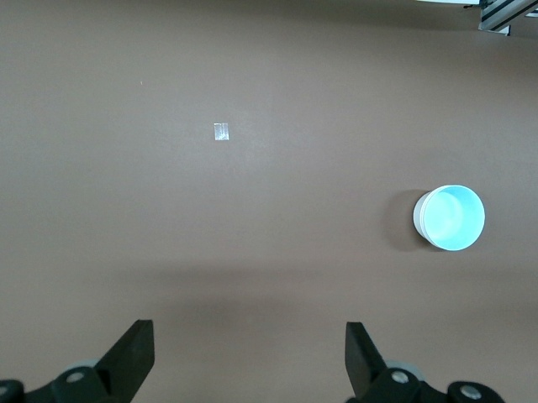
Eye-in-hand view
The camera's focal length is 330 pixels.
To fit around the plain white plastic bowl seen at (449, 216), the fingers should spread 12.7 centimeters.
From the lens, the plain white plastic bowl seen at (449, 216) is about 63.0 centimeters away.
